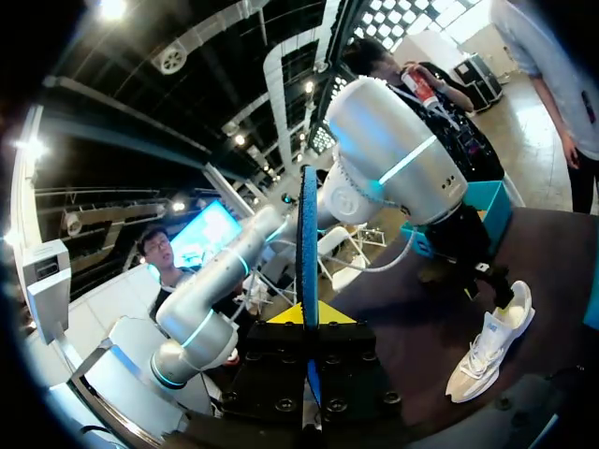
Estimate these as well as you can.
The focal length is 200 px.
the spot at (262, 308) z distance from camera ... 4.13 m.
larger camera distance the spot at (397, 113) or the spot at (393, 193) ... The spot at (393, 193).
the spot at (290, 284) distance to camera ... 2.83 m.
